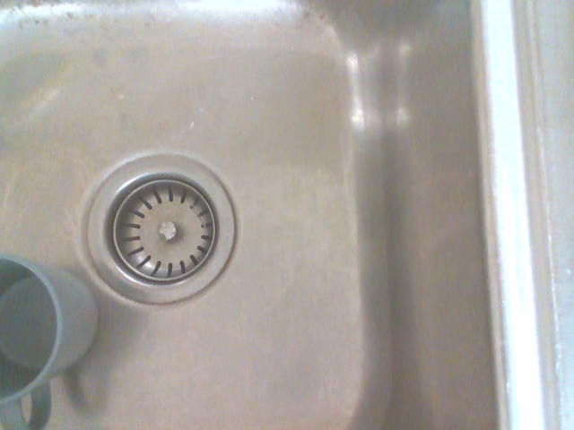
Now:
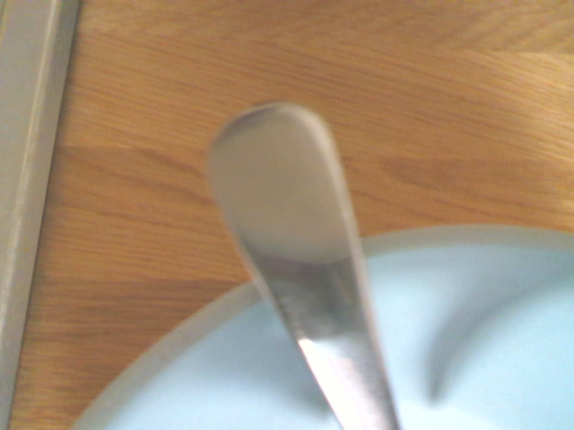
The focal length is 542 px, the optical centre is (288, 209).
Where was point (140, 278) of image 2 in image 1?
out of view
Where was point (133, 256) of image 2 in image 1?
out of view
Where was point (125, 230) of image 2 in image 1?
out of view
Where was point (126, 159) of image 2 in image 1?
out of view
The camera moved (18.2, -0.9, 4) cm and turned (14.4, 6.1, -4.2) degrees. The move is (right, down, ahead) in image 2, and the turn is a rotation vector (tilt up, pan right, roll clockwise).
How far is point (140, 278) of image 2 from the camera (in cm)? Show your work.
Same point in image 1: out of view, so can't triangulate
Depth by eye ≈ 21.4 cm
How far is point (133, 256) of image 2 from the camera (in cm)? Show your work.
Same point in image 1: out of view, so can't triangulate
Depth by eye ≈ 21.7 cm
